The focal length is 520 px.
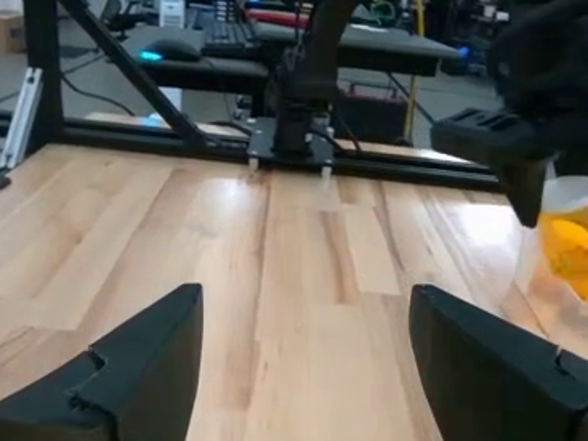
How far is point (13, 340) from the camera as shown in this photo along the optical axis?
0.37 meters

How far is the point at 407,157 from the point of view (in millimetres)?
835

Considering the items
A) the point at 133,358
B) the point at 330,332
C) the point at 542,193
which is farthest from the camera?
the point at 330,332

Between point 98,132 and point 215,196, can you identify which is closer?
point 215,196

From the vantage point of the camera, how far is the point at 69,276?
0.45m

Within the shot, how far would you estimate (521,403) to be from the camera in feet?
0.23

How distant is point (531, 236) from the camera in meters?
0.54

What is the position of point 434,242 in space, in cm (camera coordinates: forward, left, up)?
(61.2, -16.3, -2.6)

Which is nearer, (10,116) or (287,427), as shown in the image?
(287,427)

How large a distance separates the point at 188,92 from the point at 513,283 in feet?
2.65

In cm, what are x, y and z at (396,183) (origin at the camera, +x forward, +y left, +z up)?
(77.8, -15.1, 5.5)

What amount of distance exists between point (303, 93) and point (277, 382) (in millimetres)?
435

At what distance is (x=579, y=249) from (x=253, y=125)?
589 millimetres

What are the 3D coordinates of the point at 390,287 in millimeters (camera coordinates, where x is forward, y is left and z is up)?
(511, -93, -66)

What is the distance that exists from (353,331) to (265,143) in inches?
16.14

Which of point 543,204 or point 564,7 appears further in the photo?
point 543,204

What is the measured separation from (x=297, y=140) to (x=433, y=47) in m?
0.63

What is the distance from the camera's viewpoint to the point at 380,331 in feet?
1.46

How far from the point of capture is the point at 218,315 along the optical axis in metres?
0.43

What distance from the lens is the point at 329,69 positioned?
0.68 meters

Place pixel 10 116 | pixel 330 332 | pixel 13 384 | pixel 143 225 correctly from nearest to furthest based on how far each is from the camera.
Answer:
pixel 13 384, pixel 330 332, pixel 143 225, pixel 10 116

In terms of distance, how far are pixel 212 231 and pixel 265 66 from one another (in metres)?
0.70

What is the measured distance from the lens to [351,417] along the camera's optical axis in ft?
1.17
